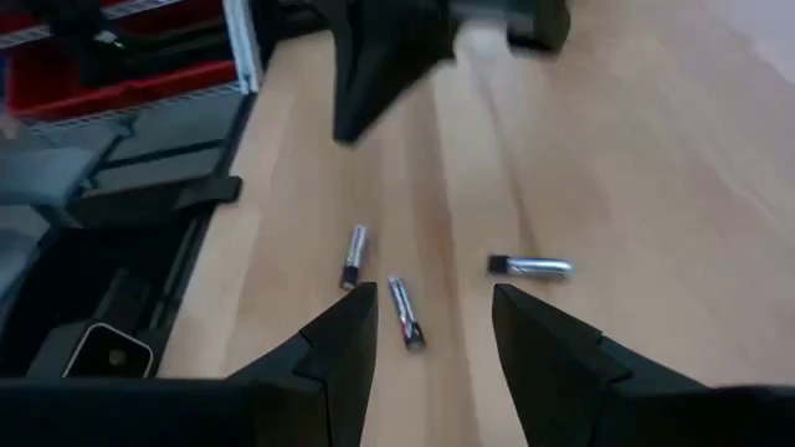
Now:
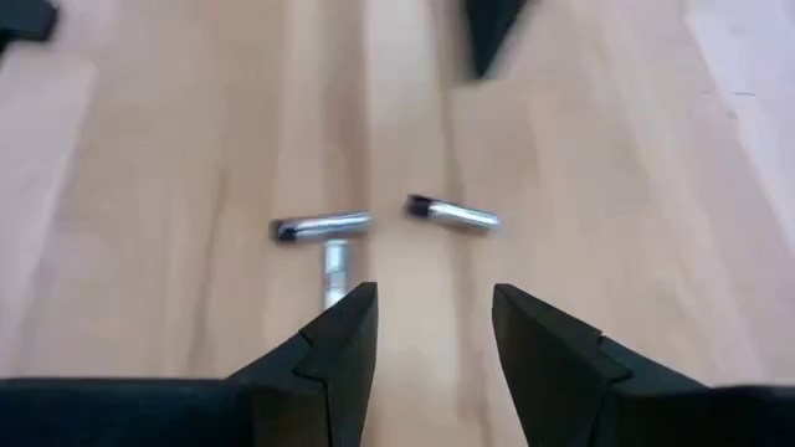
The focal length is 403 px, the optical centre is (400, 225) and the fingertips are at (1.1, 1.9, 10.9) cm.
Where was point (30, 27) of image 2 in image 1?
[225, 195]
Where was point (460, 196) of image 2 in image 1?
[535, 252]
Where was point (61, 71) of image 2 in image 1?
[242, 219]
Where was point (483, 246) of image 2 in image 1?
[562, 291]
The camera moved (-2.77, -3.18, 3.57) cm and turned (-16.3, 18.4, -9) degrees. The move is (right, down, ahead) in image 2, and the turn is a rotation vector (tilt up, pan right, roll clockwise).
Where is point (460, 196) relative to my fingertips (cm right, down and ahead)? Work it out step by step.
Match in image 1: (535, 252)
Lens distortion: small
Corrected for the turn = (535, 252) rotated by (16.3, -18.4, 9) degrees = (405, 147)
Disparity in x = 405 - 460 = -55 px
Pixels from centre = 405 - 400 = 5 px
Depth = (focal length × move right - pixels from centre × move ahead) / disparity = (403 × (-2.77) - 5 × 3.57) / (-55) = (-1116.31 - 17.85) / (-55) = -1134.16 / (-55) = 20.6 cm
Right of the camera = (x - centre x) × depth / focal length = (460 - 400) × 20.6 / 403 = 3.1 cm
Down from the camera = (y - centre y) × depth / focal length = (196 - 225) × 20.6 / 403 = -1.5 cm
Offset = (right, down, depth) - fingertips = (3.1, -1.5, 20.6) - (1.1, 1.9, 10.9) = (2.0, -3.4, 9.7) cm
Between the fingers? no
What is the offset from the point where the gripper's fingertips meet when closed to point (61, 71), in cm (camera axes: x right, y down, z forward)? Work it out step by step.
Match in image 1: (242, 219)
Lens distortion: small
Corrected for the turn = (242, 219) rotated by (16.3, -18.4, 9) degrees = (61, 40)
Disparity in y = 40 - 71 = -31 px
Pixels from centre = 40 - 225 = -185 px
Depth = (focal length × move down - pixels from centre × move ahead) / disparity = (403 × (-3.18) - (-185) × 3.57) / (-31) = (-1281.54 - (-660.45)) / (-31) = -621.09 / (-31) = 20.0 cm
Right of the camera ≈ -17.1 cm
Down from the camera ≈ -7.7 cm
Offset = (right, down, depth) - fingertips = (-17.1, -7.7, 20.0) - (1.1, 1.9, 10.9) = (-18.2, -9.6, 9.1) cm
Between the fingers? no
